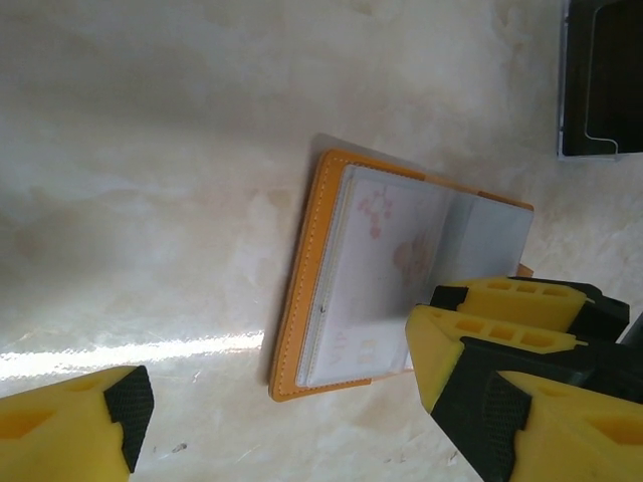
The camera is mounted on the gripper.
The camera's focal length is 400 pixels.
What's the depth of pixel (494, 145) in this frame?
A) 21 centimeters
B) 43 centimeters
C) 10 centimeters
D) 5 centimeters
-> A
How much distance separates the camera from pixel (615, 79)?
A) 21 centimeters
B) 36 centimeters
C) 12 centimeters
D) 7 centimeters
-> A
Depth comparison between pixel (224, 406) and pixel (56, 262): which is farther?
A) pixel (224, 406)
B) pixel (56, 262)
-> A
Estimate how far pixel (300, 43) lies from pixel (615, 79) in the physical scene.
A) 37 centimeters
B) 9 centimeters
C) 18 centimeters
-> C
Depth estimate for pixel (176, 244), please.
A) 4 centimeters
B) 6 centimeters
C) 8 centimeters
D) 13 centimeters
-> D
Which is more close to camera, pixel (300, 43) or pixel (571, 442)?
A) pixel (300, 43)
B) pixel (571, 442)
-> B
